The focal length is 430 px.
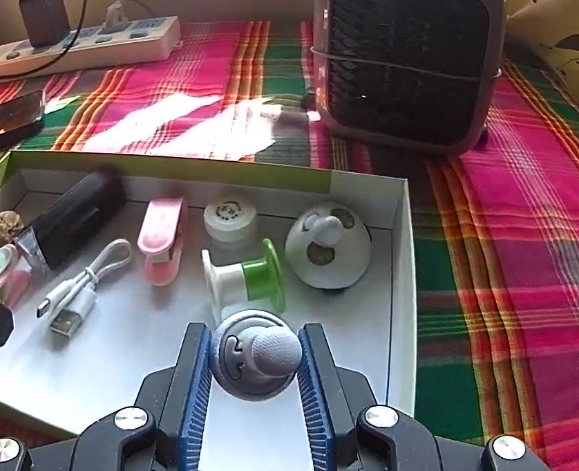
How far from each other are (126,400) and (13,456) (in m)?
0.103

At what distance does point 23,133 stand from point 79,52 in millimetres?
133

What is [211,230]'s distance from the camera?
0.201 m

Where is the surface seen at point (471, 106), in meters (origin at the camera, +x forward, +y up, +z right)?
(0.228, 0.075, 0.109)

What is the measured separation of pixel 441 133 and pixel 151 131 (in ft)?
0.651

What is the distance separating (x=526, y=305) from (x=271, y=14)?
0.441m

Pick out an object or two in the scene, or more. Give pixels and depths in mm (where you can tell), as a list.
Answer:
- white shallow box (400, 251)
- small grey-white round gadget (255, 354): 95 mm

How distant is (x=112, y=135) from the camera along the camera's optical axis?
0.287 meters

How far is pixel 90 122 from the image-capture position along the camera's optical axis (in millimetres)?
301

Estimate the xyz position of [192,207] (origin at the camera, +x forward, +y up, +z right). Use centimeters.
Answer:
(23.0, 1.5, -5.3)

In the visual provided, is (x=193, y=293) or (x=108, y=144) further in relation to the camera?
(x=108, y=144)

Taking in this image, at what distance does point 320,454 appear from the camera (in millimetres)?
77

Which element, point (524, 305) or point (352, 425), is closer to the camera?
point (352, 425)

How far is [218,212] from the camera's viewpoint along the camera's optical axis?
0.205 meters

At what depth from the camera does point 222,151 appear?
0.272 metres

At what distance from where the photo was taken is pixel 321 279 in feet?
0.619

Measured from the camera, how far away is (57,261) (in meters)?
0.194

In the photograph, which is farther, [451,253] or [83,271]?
[451,253]
